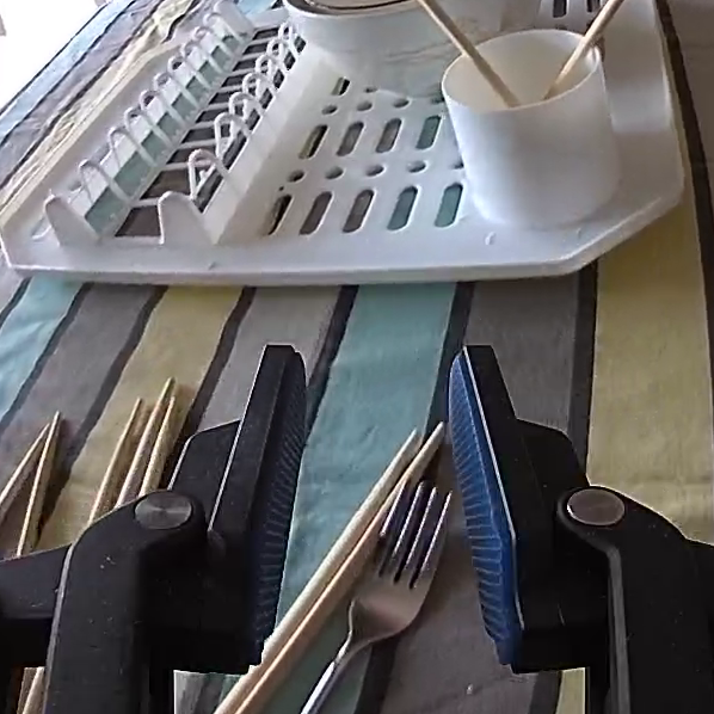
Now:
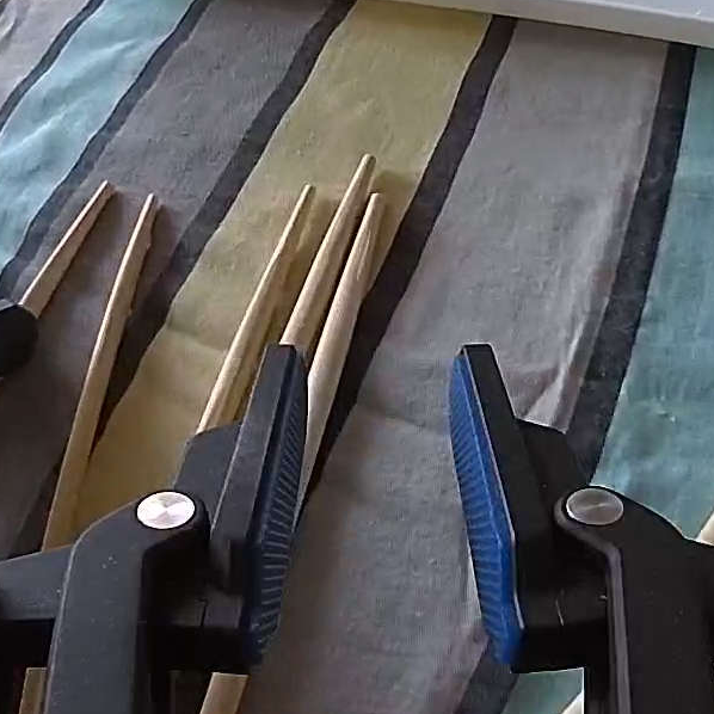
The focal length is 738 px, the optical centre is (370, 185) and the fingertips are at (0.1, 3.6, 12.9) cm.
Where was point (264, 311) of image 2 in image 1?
[116, 468]
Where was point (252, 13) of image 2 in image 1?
[109, 301]
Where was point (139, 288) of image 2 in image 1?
[55, 463]
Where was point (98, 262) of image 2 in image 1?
[31, 453]
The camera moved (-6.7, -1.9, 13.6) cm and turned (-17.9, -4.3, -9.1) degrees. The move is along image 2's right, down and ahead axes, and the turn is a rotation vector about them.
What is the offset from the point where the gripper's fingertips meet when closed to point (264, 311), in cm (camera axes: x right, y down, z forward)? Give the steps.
In image 1: (116, 468)
Lens distortion: too large to triangulate
Depth ≈ 16.1 cm
Right of the camera = (x - centre x) × depth / focal length = (264 - 370) × 16.1 / 738 = -2.3 cm
Down from the camera = (y - centre y) × depth / focal length = (311 - 185) × 16.1 / 738 = 2.7 cm
Offset = (right, down, depth) - fingertips = (-2.3, 2.7, 16.1) - (0.1, 3.6, 12.9) = (-2.4, -0.9, 3.2) cm
Would closing now pinch that exact spot? no
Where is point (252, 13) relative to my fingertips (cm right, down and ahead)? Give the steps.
In image 1: (109, 301)
Lens distortion: too large to triangulate
Depth ≈ 22.9 cm
Right of the camera ≈ -3.8 cm
Down from the camera ≈ -5.5 cm
Offset = (right, down, depth) - fingertips = (-3.8, -5.5, 22.9) - (0.1, 3.6, 12.9) = (-3.9, -9.1, 10.0) cm
Would closing now pinch that exact spot? no
